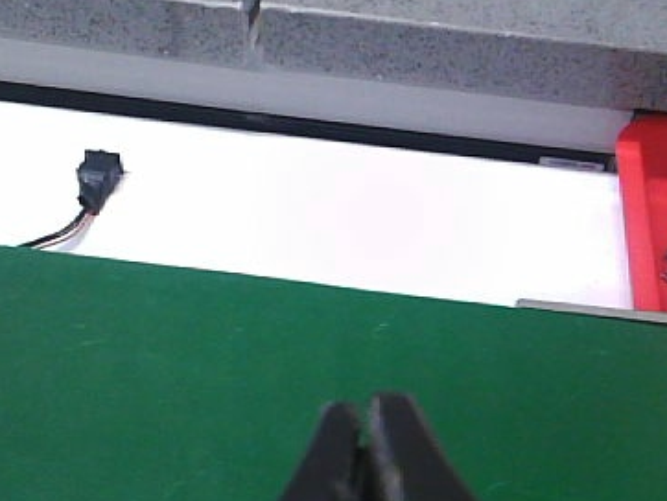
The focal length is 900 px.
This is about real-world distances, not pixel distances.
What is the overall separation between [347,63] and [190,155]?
0.113 metres

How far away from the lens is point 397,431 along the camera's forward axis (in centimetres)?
10.5

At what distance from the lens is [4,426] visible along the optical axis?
1.118ft

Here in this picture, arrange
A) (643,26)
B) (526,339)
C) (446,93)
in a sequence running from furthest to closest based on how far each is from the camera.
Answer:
(446,93)
(643,26)
(526,339)

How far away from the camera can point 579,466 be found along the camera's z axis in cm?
33.4

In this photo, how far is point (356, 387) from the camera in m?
0.355

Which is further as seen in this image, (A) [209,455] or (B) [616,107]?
(B) [616,107]

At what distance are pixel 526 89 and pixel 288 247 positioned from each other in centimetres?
15.8

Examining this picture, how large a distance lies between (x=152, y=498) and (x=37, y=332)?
9.0cm

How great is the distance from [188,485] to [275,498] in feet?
0.102

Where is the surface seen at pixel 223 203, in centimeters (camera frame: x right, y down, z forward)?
(-6.3, -2.7, 51.9)

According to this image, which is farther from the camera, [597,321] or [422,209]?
[422,209]

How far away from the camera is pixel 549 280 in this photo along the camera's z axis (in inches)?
19.10

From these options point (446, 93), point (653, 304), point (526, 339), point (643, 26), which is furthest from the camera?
point (446, 93)

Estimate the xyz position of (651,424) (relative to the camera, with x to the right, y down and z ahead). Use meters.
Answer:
(0.121, 0.066, 0.346)

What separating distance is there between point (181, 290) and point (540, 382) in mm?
152

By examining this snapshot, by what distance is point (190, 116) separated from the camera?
0.569 m

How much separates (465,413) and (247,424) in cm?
8.3

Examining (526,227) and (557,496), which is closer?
(557,496)

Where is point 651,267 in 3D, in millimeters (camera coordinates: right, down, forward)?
(159, 9, 451)

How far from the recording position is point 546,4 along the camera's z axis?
0.495m

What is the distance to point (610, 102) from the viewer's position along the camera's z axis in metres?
0.497

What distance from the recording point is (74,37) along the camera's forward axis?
522 millimetres
